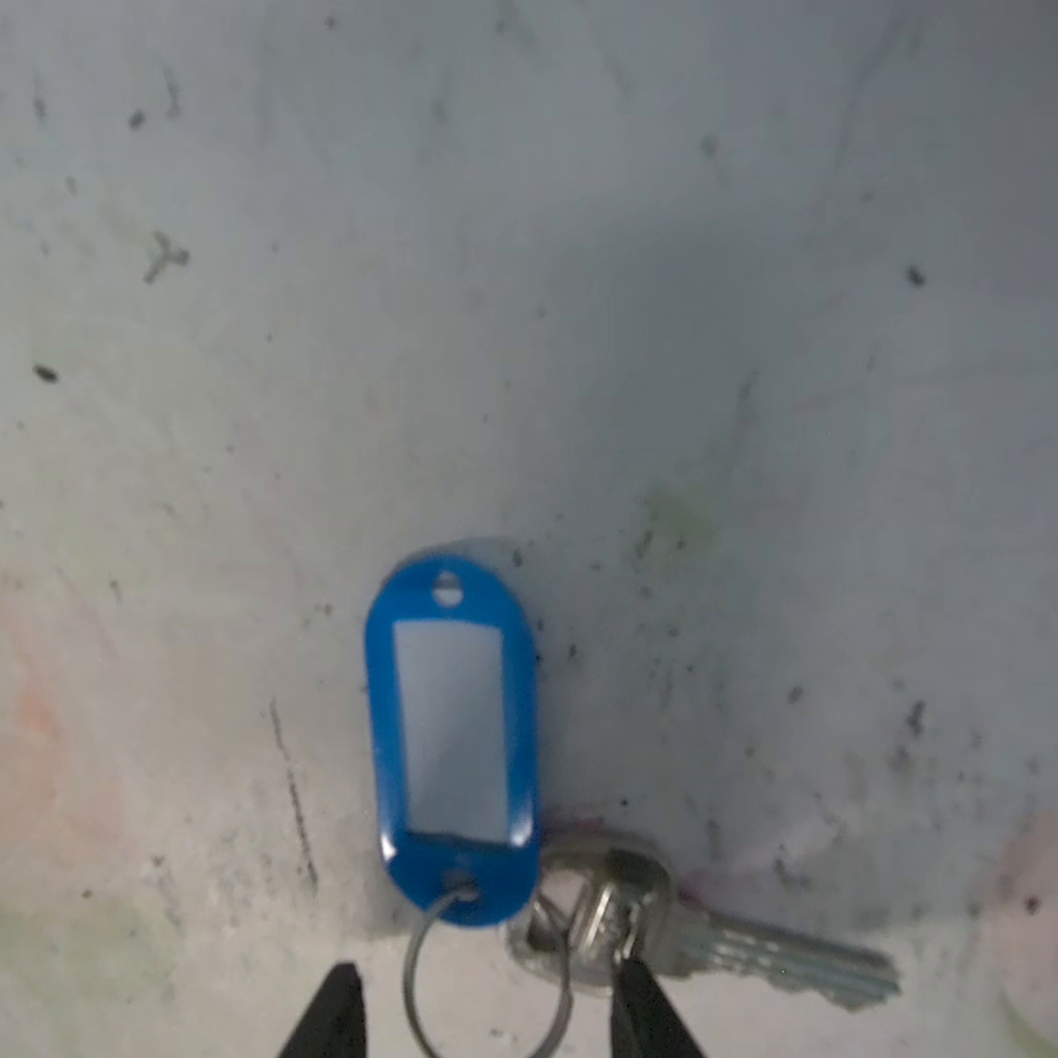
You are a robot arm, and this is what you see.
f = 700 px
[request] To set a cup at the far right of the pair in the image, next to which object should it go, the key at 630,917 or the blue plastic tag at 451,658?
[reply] the key
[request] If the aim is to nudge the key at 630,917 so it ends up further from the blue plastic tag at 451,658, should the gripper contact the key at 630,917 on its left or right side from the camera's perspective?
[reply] left
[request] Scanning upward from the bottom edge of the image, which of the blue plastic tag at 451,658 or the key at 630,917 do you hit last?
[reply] the blue plastic tag
